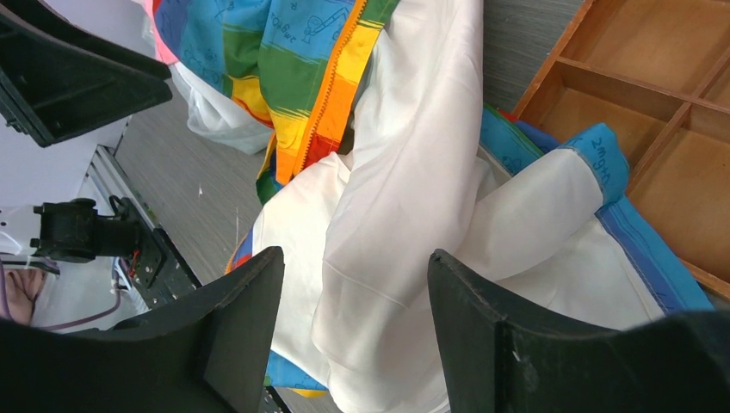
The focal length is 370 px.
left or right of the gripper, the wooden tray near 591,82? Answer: Right.
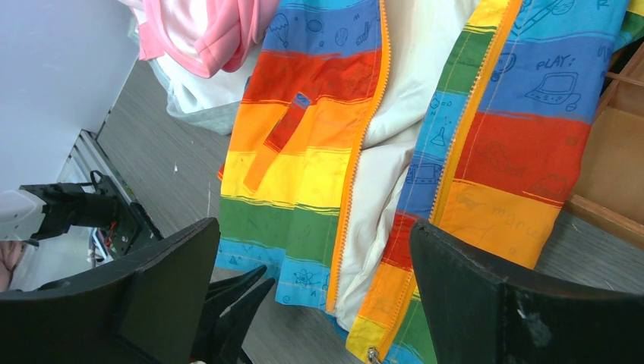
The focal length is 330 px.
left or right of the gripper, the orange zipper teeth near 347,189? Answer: Right.
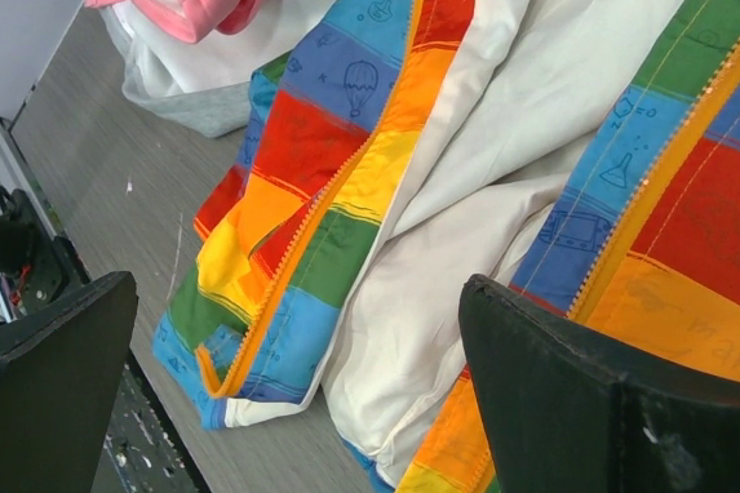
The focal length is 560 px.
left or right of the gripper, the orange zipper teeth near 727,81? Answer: Right.
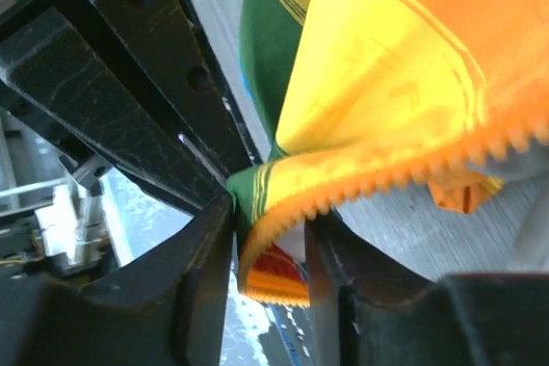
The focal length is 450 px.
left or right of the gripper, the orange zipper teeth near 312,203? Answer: Right.
